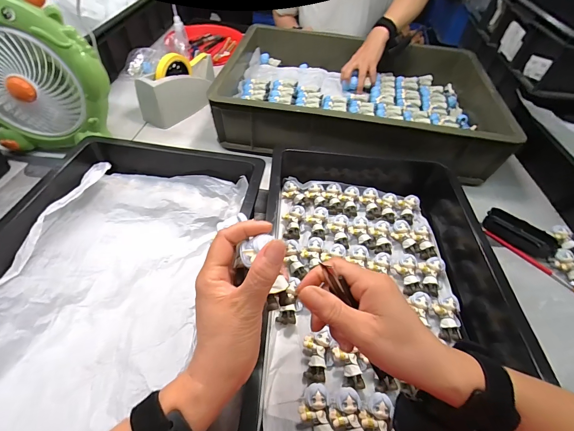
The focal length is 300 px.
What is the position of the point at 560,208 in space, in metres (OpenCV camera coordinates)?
(0.468, -0.012, 0.506)

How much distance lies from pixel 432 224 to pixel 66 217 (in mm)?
571

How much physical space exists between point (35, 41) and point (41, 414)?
0.494m

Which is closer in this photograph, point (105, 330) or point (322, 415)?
point (322, 415)

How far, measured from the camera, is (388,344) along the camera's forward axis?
0.697 feet

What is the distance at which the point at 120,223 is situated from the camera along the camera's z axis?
456 mm

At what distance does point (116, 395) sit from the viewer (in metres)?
0.287

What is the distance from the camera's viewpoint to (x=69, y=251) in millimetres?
398

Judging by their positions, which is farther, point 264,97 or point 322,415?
point 264,97

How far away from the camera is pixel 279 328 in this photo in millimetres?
383

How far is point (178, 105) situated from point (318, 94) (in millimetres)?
311

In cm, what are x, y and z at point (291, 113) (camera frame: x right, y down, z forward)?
(0.8, -19.9, 57.7)

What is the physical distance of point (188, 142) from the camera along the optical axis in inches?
24.80

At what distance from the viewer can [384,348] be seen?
21.2 cm

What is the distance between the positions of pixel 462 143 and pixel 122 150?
1.943ft

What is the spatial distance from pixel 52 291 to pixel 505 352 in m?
0.558

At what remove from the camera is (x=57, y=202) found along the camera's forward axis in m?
0.408

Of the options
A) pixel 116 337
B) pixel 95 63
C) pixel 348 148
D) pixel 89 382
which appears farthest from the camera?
pixel 348 148

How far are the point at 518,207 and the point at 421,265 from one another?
27.2 centimetres

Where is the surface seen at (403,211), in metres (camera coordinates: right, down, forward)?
(0.202, -0.006, 0.515)

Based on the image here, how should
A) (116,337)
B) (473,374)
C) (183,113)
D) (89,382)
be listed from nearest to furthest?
(473,374) < (89,382) < (116,337) < (183,113)

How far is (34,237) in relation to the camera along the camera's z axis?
374 millimetres

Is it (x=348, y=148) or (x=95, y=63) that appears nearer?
(x=95, y=63)
